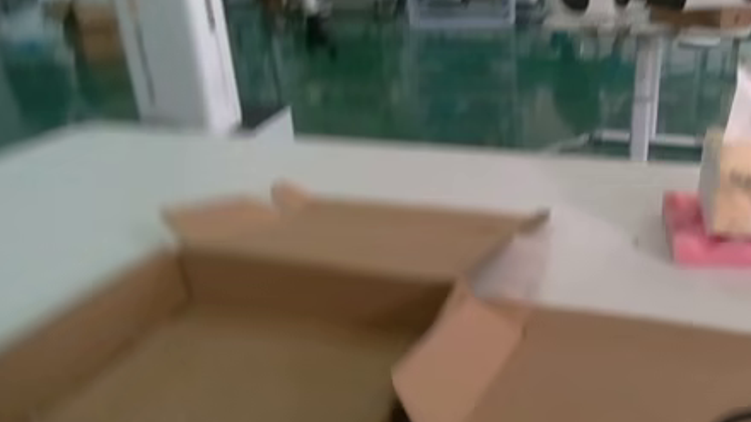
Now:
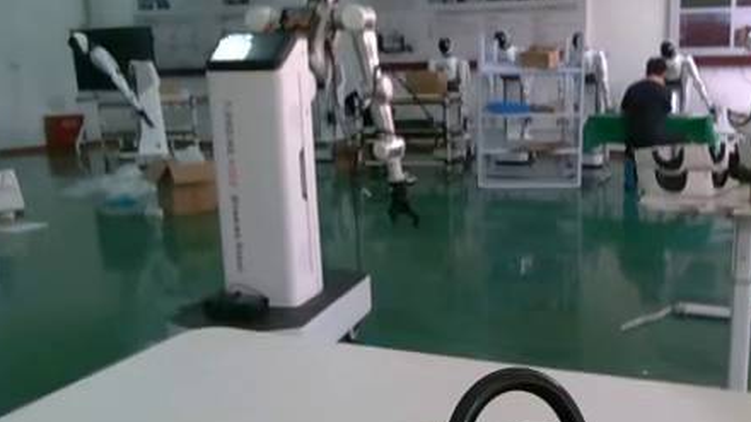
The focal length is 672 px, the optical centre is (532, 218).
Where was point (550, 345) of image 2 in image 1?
hidden
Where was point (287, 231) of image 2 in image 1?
[197, 61]
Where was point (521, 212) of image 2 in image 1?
[454, 51]
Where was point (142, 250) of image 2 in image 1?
[58, 96]
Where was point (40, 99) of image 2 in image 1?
out of view
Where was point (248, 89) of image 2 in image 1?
out of view
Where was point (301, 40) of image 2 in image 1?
out of view
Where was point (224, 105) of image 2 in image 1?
out of view
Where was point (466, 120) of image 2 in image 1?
out of view
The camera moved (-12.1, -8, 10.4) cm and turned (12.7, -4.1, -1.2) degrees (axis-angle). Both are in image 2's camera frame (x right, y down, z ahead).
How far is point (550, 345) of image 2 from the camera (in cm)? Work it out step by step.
Match in image 1: hidden, so can't triangulate
Estimated depth ~ 273.0 cm
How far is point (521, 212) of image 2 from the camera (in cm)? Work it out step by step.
Match in image 1: (454, 51)
Lens distortion: small
With the camera's turn undone = (454, 51) rotated by (-12.7, 4.1, 1.2) degrees = (506, 203)
Shift in x = 506 - 521 = -15 px
Pixels from centre = 506 - 532 = -26 px
Depth = (focal length * move right - pixels from centre * move ahead) / shift = (672 * (-12.1) - (-26) * 10.4) / (-15) = (-8131.2 - (-270.4)) / (-15) = -7860.8 / (-15) = 524.1 cm
